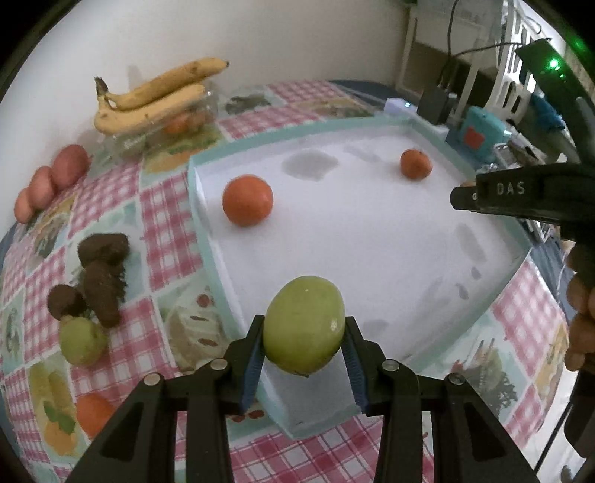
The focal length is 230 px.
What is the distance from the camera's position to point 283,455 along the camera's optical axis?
4.00 inches

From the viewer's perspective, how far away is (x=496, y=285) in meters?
0.16

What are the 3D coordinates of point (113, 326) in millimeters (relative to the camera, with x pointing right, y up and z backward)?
(-146, -50, -127)

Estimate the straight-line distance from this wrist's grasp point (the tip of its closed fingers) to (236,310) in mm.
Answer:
43

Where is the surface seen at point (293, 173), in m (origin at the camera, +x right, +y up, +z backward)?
(-0.008, 0.084, -0.208)

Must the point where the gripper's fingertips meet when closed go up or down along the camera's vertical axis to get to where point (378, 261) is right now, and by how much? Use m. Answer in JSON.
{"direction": "up", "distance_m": 0.035}

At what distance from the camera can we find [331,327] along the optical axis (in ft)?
0.30

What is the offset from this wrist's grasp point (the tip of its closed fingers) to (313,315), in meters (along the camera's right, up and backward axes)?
(0.005, 0.013, 0.040)

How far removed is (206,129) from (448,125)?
461 millimetres

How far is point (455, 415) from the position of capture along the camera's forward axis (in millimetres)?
46

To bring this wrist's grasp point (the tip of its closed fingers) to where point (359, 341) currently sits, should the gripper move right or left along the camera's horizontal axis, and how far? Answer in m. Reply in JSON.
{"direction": "right", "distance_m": 0.025}

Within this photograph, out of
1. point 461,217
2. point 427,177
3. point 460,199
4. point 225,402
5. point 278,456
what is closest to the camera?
point 225,402

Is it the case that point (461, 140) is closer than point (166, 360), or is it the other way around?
point (166, 360)

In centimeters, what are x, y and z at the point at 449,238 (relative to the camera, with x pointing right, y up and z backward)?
(13.9, 2.2, -18.3)

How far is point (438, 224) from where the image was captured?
18.9 cm

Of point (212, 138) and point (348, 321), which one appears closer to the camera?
point (348, 321)

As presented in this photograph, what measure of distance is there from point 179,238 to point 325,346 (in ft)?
0.50

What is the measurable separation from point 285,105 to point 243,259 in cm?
29.6

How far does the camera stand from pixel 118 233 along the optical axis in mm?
153

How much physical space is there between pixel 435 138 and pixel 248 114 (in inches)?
10.69

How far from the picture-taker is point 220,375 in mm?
68

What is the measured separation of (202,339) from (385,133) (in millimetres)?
306

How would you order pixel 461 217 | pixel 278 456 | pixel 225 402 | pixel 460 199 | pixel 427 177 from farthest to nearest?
pixel 427 177 → pixel 461 217 → pixel 460 199 → pixel 278 456 → pixel 225 402

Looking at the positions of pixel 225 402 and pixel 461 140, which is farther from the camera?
pixel 461 140

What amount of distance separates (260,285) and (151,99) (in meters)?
0.32

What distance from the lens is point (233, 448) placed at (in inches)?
4.00

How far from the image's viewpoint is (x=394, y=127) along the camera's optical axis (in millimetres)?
249
